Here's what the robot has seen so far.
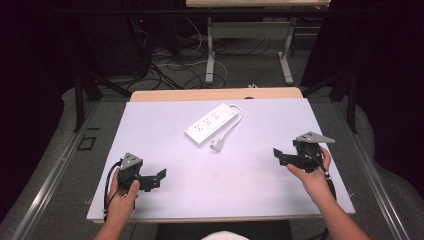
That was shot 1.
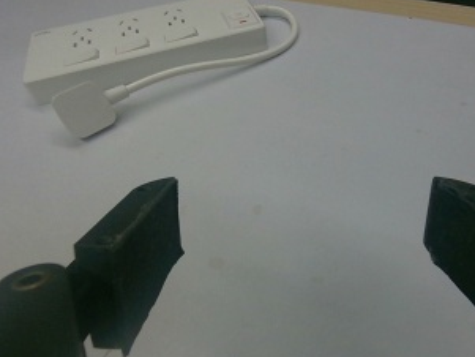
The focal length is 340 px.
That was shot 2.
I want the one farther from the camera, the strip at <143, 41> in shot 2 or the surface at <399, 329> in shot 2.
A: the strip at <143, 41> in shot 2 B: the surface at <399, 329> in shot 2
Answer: A
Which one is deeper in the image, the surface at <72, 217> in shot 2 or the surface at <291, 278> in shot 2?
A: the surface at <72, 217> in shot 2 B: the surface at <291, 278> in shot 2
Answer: A
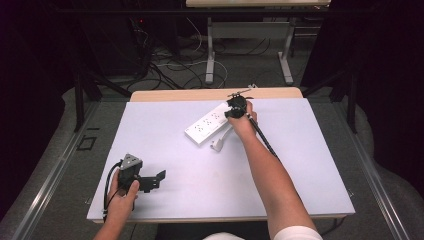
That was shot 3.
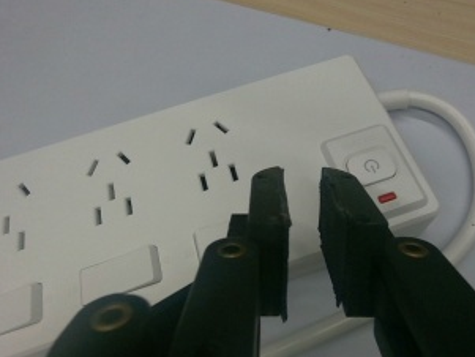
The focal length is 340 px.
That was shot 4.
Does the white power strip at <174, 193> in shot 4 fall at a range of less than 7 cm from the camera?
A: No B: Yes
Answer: A
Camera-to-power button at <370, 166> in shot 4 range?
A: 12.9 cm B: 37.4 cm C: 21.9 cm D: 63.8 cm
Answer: A
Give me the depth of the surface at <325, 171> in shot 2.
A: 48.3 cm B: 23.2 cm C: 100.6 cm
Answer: B
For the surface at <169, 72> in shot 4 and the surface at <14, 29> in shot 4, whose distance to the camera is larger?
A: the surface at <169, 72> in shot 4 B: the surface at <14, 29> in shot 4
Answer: B
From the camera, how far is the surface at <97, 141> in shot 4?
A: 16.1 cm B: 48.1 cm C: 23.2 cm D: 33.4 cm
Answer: A
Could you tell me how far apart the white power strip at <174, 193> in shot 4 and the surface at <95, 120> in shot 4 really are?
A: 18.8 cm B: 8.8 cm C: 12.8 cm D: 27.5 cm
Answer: B
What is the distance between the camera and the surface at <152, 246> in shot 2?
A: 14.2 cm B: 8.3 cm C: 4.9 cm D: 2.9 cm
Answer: B
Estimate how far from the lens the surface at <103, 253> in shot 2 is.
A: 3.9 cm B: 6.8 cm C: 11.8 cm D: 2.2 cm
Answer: B
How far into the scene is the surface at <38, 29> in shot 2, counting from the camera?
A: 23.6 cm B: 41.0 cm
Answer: B
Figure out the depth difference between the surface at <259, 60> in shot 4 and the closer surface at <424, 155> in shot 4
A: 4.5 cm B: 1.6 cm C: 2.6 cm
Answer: A
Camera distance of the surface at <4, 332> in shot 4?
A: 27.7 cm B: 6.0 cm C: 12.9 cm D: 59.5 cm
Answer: C
